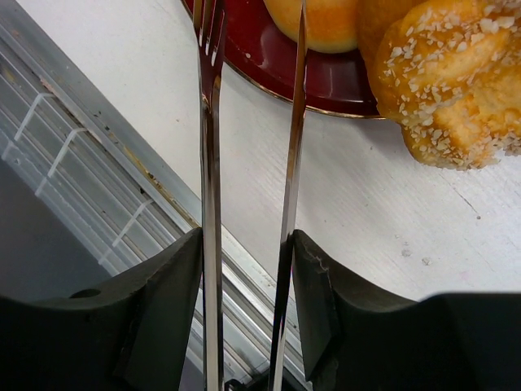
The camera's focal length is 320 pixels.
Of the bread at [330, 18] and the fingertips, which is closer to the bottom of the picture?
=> the fingertips
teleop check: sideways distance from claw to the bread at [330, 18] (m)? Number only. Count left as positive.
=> -0.044
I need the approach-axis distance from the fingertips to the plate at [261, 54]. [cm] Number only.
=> 15.4
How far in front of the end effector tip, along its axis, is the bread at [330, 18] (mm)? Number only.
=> 110
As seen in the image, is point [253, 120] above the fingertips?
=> yes
